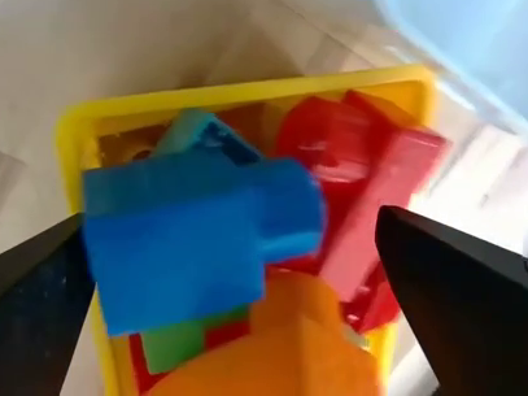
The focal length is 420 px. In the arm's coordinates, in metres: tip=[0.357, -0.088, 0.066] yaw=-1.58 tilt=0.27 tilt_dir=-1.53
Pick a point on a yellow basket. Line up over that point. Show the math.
Yellow basket: at (77, 135)
Spot straight below the gripper: (249, 231)
Error right in the image ≈ -0.041 m
Error up in the image ≈ 0.024 m
Image right, in the arm's axes = (cos(yaw), sin(yaw)) = (cos(-1.58), sin(-1.58)) = (-0.009, -1.000)
Image up, in the arm's axes = (-sin(yaw), cos(yaw)) = (1.000, -0.009)
Move = error right * image right + error up * image up = -0.041 * (-0.009, -1.000) + 0.024 * (1.000, -0.009) = (0.024, 0.041) m
Goal = tip + move = (0.357, -0.088) + (0.024, 0.041) = (0.381, -0.047) m
Length of the move = sqrt(0.024^2 + 0.041^2) = 0.048 m
Lined up before the move (within 0.02 m)? 0.048 >= 0.02, so no
